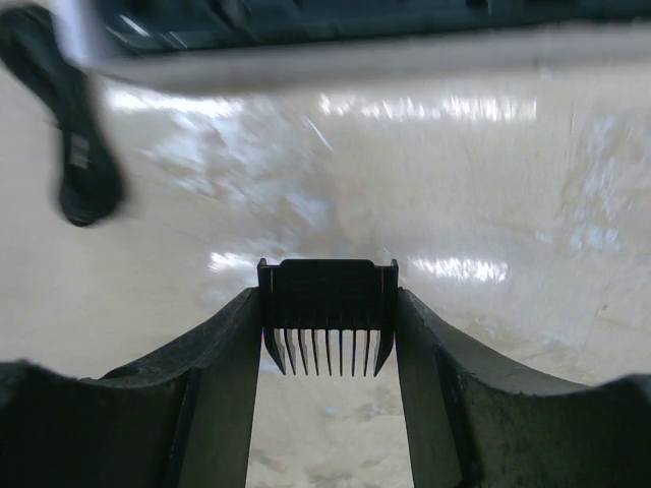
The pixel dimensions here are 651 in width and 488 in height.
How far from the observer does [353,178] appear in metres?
0.22

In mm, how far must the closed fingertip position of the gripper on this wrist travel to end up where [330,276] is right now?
15

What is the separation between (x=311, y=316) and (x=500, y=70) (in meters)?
0.16

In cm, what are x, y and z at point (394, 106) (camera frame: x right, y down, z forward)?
(3.2, -7.6, 20.9)

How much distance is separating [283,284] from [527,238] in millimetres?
156

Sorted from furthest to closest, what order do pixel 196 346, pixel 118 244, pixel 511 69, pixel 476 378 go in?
pixel 118 244 > pixel 511 69 > pixel 196 346 > pixel 476 378

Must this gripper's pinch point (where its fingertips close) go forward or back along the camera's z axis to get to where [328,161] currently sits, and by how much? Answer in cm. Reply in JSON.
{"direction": "forward", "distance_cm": 6.8}

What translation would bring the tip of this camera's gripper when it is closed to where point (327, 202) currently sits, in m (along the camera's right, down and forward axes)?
(-0.002, -0.044, 0.073)

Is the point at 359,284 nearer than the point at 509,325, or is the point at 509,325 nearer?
the point at 359,284

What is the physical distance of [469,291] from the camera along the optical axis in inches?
9.24

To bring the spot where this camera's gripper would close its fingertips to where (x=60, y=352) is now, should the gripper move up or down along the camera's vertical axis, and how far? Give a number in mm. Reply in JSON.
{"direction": "down", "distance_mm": 46}

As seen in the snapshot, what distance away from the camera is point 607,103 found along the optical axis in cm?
20.7

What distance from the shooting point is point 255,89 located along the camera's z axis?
0.21 metres

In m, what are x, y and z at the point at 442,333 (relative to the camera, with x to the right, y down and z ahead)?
(0.027, 0.021, 0.099)

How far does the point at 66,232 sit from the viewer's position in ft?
0.75

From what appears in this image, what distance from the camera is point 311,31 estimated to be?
14.9cm

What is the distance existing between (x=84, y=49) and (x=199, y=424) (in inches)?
5.88

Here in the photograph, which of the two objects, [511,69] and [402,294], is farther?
[511,69]

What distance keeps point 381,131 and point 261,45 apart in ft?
0.27

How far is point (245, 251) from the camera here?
23.1 cm

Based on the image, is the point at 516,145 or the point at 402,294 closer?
the point at 402,294

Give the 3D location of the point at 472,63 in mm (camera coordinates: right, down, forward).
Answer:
(71, -96, 203)

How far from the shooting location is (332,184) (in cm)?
22.0

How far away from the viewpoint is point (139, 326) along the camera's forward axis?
0.800 ft

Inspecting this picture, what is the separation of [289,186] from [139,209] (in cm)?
8.6

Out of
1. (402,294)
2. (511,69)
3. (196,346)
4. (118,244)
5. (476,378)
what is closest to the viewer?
(476,378)

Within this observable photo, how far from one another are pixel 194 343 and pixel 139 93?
0.564 feet
